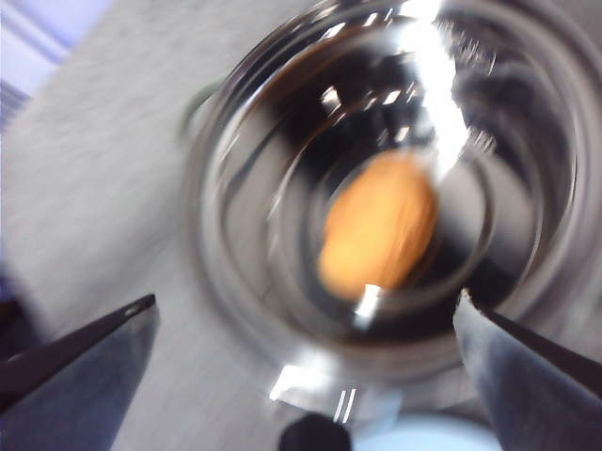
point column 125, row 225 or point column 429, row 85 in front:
Point column 429, row 85.
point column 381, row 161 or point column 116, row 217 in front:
Point column 381, row 161.
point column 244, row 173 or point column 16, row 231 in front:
Point column 244, row 173.
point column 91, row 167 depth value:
21 inches.
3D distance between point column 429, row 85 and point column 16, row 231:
21 inches.
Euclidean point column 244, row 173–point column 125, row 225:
9 inches.
